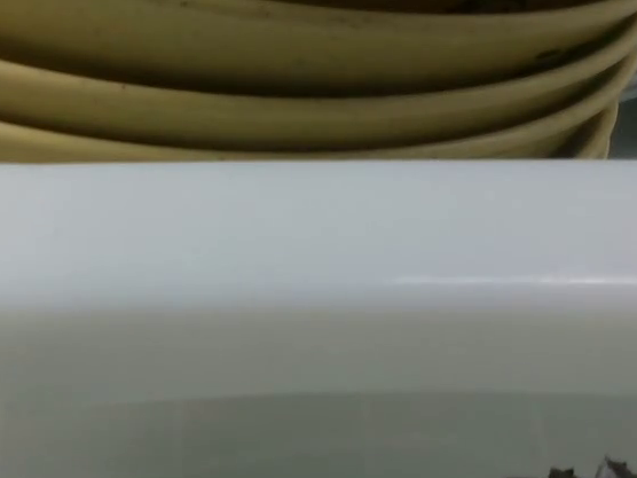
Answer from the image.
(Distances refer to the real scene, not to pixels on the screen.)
What's the length of the vector from the spot at x=496, y=360 to the spot at x=316, y=127? A rough figure will do.
Answer:
56 millimeters
Order the spot at x=50, y=23 and the spot at x=158, y=291 by distance to the camera: which is closest?
Answer:
The spot at x=158, y=291
What depth would a depth sensor at the camera report for the spot at x=615, y=44? A rough figure will do.
Answer:
204 millimeters
Tell me how much more distant the spot at x=423, y=156 is than the spot at x=496, y=360. A rough figure will do.
Answer:
52 millimeters
Range to the spot at x=494, y=349? A rough figure will do.
Answer:
126 millimeters
Along the viewing direction, how far away is the spot at x=316, y=127? A rough figure will do.
Answer:
167 millimeters
how far is it the spot at x=423, y=156 to the spot at x=50, y=23
A rough figure will do.
Answer:
65 millimeters
